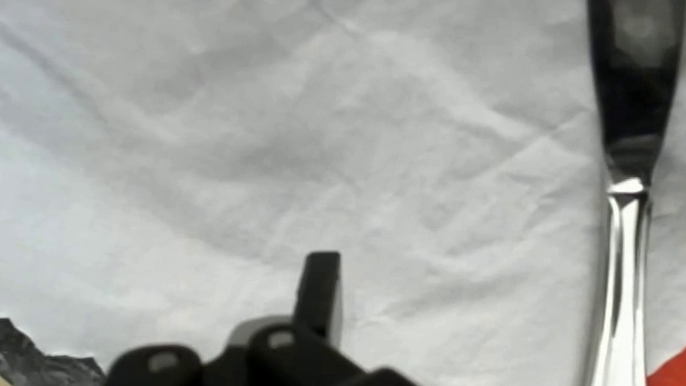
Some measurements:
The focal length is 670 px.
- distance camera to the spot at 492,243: 16.7 cm
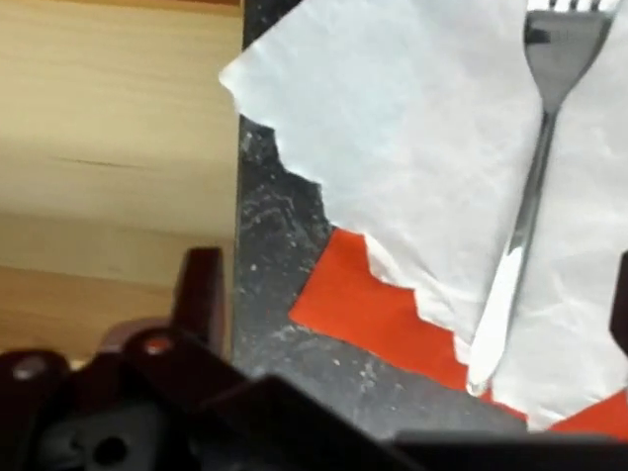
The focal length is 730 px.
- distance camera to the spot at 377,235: 26.9 cm
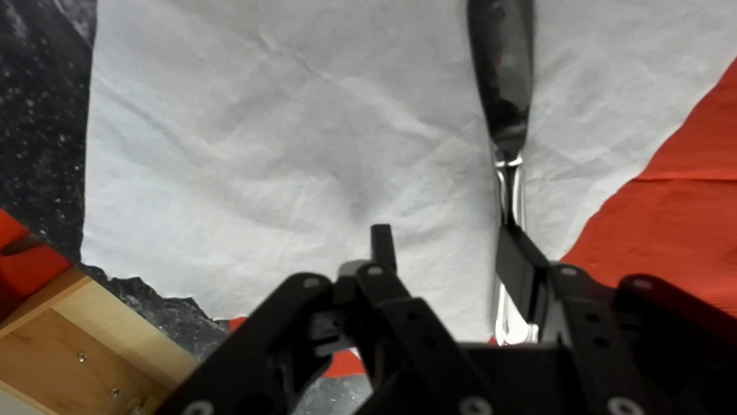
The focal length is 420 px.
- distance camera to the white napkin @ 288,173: 16.7 cm
